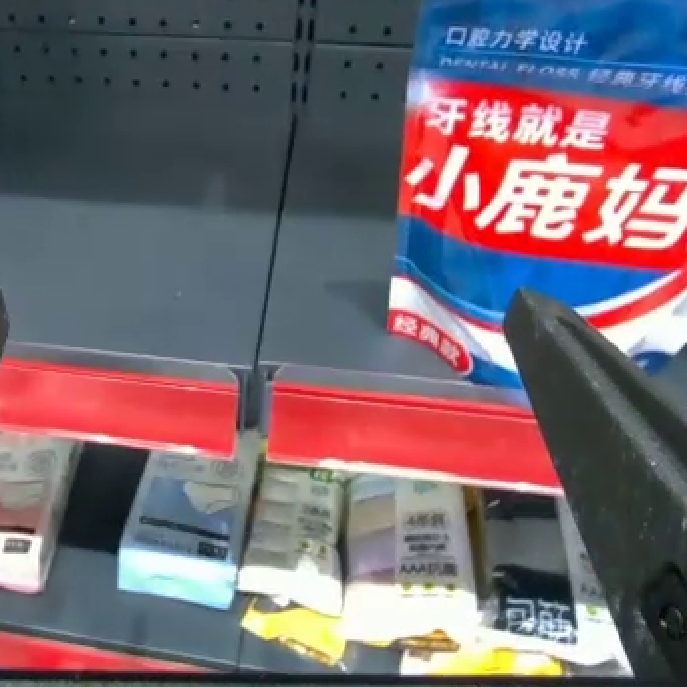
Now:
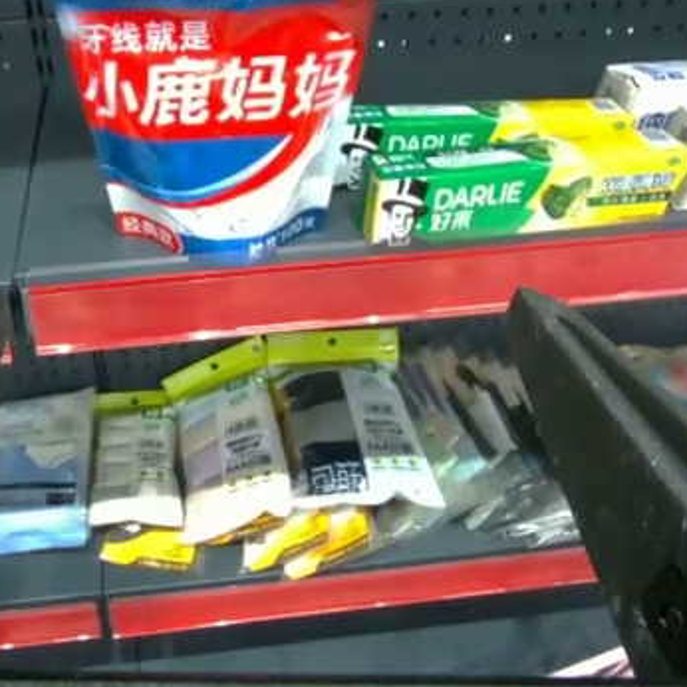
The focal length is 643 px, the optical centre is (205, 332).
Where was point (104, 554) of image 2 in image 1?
[245, 622]
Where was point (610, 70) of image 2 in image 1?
out of view
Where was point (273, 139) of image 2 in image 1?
[651, 274]
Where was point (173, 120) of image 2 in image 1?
[522, 229]
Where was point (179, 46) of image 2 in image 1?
[560, 140]
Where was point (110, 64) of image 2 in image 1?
[458, 149]
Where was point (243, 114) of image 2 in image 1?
[622, 237]
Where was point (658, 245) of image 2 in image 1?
out of view
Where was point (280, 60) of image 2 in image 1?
out of view
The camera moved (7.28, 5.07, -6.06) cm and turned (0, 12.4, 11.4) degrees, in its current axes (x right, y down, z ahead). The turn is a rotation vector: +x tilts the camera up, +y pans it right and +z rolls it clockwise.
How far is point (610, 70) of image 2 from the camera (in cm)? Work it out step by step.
Same point in image 1: out of view, so can't triangulate
Estimated depth ≈ 42.9 cm
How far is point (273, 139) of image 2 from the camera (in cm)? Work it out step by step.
Same point in image 1: (651, 274)
Lens distortion: small
Corrected for the turn = (651, 274) rotated by (0, -12.4, -11.4) degrees = (453, 216)
Disparity in x = 453 - 273 = 180 px
Pixels from centre = 453 - 205 = 248 px
Depth = (focal length * move right - pixels from centre * move ahead) / disparity = (643 * 7.28 - 248 * (-6.06)) / 180 = (4681.04 - (-1502.88)) / 180 = 6183.92 / 180 = 34.4 cm
